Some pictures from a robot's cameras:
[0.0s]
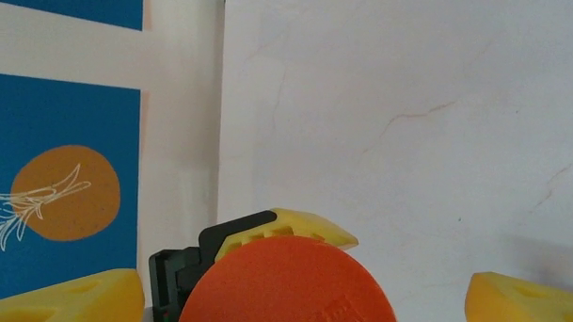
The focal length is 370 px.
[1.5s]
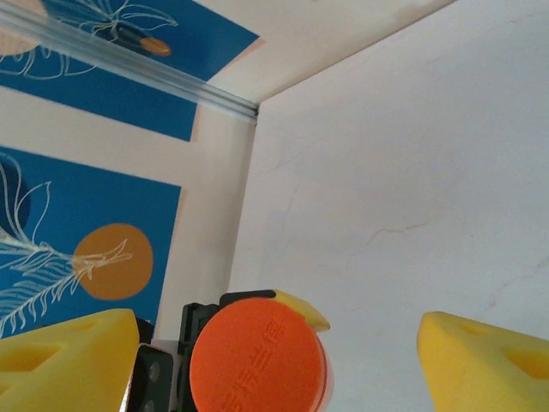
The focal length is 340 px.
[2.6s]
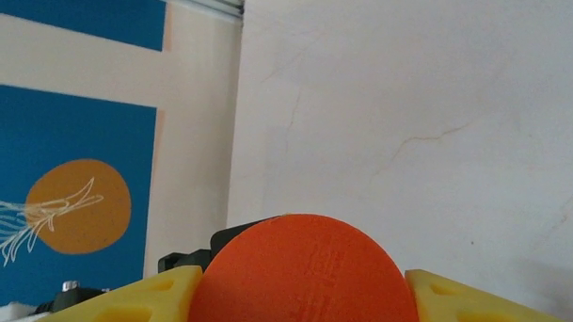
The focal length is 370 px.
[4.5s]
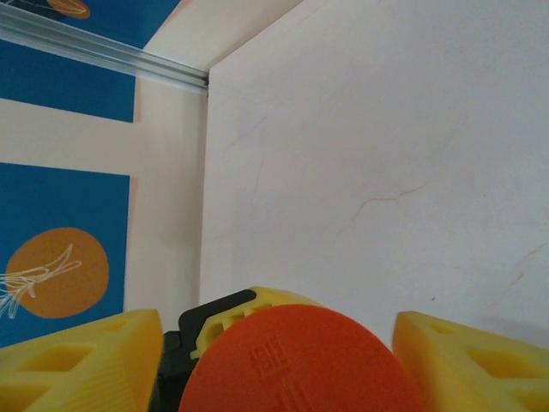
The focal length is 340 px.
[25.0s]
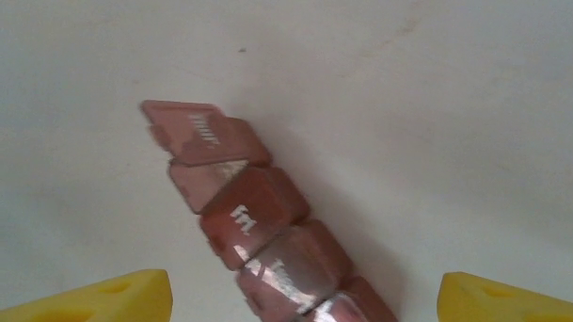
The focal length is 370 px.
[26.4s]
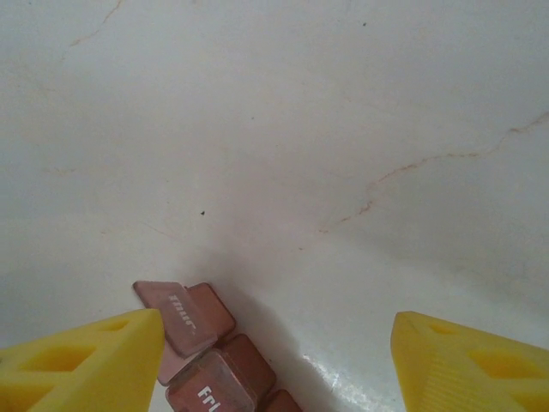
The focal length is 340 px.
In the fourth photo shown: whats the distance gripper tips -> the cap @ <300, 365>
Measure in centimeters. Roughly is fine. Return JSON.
{"value_cm": 3}

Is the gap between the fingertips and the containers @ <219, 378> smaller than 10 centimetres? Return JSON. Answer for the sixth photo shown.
{"value": true}

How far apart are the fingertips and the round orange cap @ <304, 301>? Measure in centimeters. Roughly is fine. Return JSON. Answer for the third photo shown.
{"value_cm": 2}

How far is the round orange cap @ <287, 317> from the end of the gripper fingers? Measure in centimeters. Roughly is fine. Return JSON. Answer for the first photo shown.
{"value_cm": 1}

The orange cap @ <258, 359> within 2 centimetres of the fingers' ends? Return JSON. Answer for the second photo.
{"value": false}

